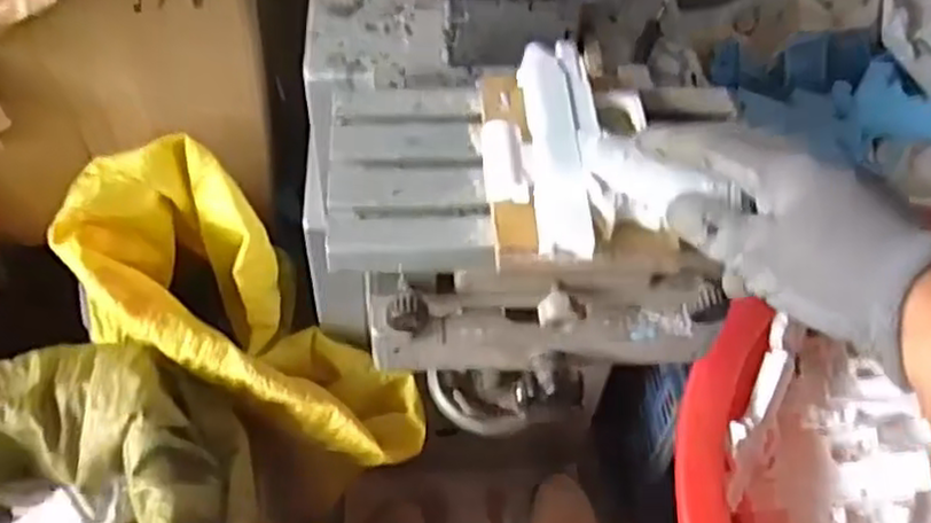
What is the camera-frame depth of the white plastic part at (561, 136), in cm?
41.9
